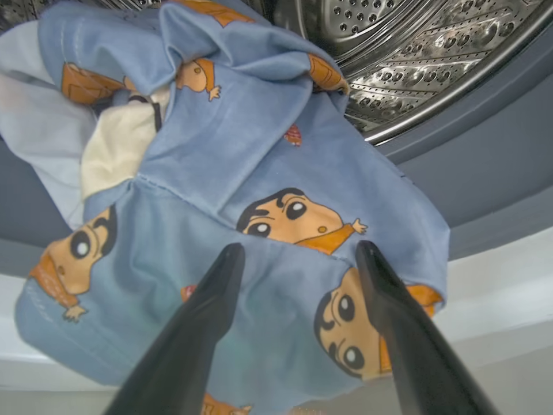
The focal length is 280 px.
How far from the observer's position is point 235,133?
117 mm

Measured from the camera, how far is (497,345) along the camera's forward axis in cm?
14.9

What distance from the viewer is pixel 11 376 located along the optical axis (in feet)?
0.515

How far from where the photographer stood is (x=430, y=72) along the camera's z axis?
28.6cm

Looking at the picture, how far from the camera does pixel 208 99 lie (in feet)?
0.388

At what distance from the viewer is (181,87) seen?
11.9 centimetres

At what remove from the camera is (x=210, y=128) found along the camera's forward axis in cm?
11.7

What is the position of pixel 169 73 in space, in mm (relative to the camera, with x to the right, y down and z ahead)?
(-43, -54, 116)

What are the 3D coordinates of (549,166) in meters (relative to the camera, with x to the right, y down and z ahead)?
(0.094, -0.014, 0.085)

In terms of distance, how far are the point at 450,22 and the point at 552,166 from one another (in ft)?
0.957

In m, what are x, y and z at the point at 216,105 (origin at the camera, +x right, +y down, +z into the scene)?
(-0.024, -0.042, 0.118)

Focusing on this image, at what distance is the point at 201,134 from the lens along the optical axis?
0.384 feet

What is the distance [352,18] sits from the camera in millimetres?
350
